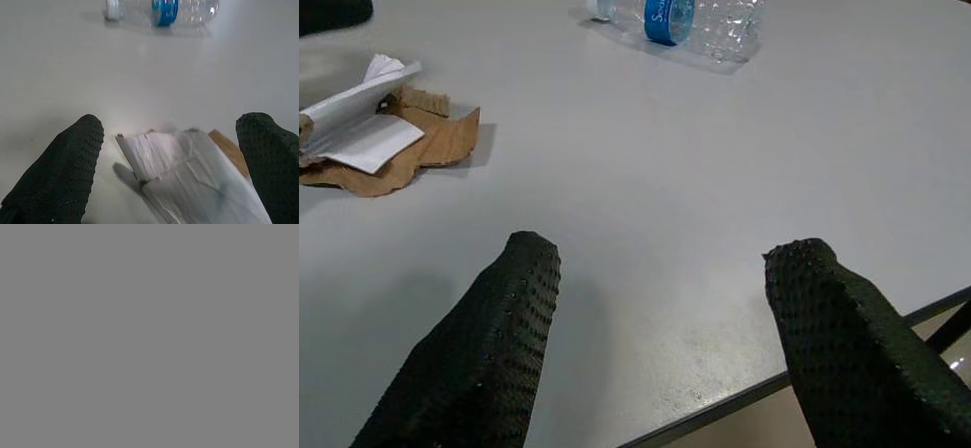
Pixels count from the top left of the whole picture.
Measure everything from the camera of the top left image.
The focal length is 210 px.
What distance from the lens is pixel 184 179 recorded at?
0.14 meters

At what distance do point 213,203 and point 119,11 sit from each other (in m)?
0.24

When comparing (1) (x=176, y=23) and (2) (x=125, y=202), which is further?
(1) (x=176, y=23)

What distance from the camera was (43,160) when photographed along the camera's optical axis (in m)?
0.07

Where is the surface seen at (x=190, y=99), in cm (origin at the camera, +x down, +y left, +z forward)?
(-1.2, -3.9, 20.8)

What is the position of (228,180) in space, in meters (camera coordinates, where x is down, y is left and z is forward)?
(0.046, -0.052, 0.143)

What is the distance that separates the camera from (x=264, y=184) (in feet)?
0.25

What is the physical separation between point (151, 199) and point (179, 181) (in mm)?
21

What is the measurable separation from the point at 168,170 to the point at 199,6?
240 mm

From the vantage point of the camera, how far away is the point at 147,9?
27.3cm

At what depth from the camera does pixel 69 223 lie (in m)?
0.07

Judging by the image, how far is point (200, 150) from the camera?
15.7cm

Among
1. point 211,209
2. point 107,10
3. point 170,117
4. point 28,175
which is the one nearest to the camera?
point 28,175

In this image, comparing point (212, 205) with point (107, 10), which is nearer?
point (212, 205)

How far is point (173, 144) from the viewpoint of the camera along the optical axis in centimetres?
16.5

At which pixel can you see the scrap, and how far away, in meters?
(191, 170), 0.147 meters

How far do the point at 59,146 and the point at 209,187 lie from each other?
0.10 m

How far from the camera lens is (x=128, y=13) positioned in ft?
0.90
